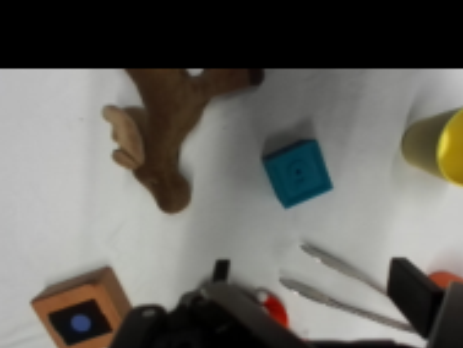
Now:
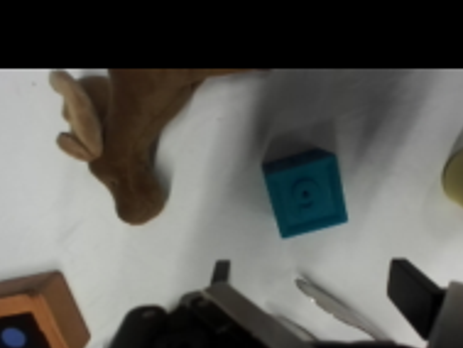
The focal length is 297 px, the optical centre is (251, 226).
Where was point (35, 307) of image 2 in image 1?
[97, 294]
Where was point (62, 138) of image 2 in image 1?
[115, 153]
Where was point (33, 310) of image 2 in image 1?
[95, 296]
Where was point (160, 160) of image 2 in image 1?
[182, 164]
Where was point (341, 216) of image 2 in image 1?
[328, 185]
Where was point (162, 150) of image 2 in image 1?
[184, 157]
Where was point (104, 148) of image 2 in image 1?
[146, 157]
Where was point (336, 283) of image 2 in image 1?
[333, 244]
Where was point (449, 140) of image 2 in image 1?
[400, 119]
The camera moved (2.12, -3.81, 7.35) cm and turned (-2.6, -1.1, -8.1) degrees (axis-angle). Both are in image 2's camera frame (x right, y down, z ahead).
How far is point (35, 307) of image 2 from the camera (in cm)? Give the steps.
Match in image 1: (97, 294)
Lens distortion: small
Corrected for the turn = (97, 294) rotated by (2.6, 1.1, 8.1) degrees = (98, 258)
Parallax in x = 98 - 35 = 63 px
Pixels from centre = 98 - 251 = -153 px
Depth = (focal length * move right - pixels from centre * move ahead) / parallax = (297 * 2.12 - (-153) * 7.35) / 63 = (629.64 - (-1124.55)) / 63 = 1754.19 / 63 = 27.8 cm
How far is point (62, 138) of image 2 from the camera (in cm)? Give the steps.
Match in image 1: (115, 153)
Lens distortion: small
Corrected for the turn = (115, 153) rotated by (2.6, 1.1, 8.1) degrees = (133, 121)
Parallax in x = 133 - 62 = 71 px
Pixels from centre = 133 - 251 = -118 px
Depth = (focal length * move right - pixels from centre * move ahead) / parallax = (297 * 2.12 - (-118) * 7.35) / 71 = (629.64 - (-867.3)) / 71 = 1496.94 / 71 = 21.1 cm
